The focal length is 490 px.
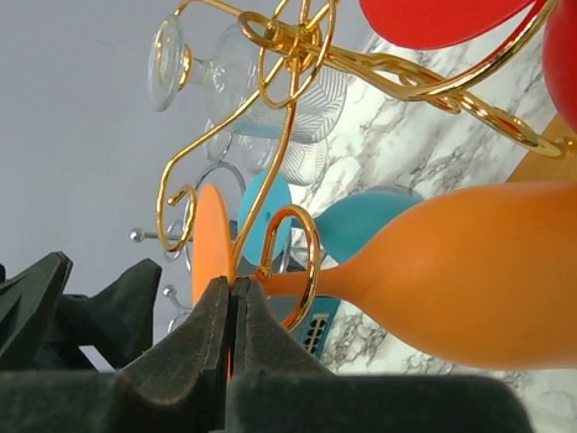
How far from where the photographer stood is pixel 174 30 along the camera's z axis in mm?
272

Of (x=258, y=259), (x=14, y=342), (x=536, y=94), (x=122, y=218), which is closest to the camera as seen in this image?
(x=14, y=342)

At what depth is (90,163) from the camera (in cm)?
70.8

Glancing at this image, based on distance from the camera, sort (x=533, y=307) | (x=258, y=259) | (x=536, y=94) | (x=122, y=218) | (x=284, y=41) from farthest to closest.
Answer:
1. (x=122, y=218)
2. (x=536, y=94)
3. (x=258, y=259)
4. (x=284, y=41)
5. (x=533, y=307)

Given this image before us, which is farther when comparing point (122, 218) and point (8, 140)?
point (122, 218)

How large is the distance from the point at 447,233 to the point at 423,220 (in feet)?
0.040

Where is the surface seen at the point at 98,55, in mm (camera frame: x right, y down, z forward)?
(-235, -199, 587)

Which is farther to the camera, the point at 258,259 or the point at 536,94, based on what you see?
the point at 536,94

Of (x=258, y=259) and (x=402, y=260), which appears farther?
(x=258, y=259)

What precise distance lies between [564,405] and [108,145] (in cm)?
62.4

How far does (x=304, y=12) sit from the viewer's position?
216mm

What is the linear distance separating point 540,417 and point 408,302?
1.098 ft

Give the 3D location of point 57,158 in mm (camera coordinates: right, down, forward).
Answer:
(-335, -83, 682)

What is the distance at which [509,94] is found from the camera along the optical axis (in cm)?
48.6

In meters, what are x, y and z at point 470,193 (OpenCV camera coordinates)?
(0.071, -0.009, 0.194)

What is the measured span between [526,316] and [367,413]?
0.515 ft

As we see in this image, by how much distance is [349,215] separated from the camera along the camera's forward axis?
16.21 inches

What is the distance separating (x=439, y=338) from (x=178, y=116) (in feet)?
1.919

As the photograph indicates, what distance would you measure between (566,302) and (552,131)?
306mm

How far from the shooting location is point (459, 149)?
52.9 cm

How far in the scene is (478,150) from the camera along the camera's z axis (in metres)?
0.508

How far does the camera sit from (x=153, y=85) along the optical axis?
29.5cm

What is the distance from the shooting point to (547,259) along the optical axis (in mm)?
168
